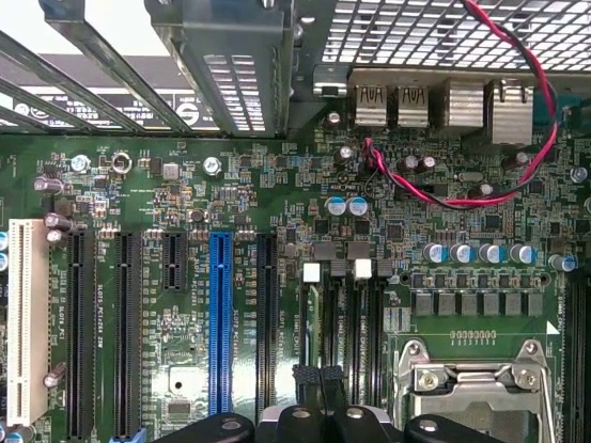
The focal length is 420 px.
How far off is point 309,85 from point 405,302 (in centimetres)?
10.7

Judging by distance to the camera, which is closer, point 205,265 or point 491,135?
point 491,135

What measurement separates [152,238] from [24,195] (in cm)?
6.1

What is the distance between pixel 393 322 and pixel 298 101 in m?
0.110

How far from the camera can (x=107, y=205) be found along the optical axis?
19.1 cm

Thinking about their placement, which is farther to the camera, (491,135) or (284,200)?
(284,200)

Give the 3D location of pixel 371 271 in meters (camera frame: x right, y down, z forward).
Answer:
(0.032, 0.021, 0.177)

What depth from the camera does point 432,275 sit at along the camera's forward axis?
196 millimetres

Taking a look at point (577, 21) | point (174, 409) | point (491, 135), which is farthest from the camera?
point (174, 409)

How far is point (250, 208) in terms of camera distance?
0.634 ft

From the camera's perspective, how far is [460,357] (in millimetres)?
196

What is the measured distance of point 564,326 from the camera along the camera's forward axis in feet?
0.650

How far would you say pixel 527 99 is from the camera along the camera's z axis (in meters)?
0.168

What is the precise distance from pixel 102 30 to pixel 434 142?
0.151 metres

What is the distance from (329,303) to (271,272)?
30mm

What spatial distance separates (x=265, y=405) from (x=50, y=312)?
0.106 m

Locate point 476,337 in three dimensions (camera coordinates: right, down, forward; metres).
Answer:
(0.085, 0.055, 0.196)

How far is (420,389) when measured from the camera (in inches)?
7.50

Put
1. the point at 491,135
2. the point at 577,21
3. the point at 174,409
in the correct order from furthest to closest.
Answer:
the point at 174,409, the point at 491,135, the point at 577,21

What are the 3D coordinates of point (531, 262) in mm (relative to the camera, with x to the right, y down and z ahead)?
(112, 19, 197)

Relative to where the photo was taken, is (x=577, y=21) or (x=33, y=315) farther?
(x=33, y=315)

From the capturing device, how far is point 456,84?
16.7 cm

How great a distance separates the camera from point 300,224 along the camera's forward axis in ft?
0.636
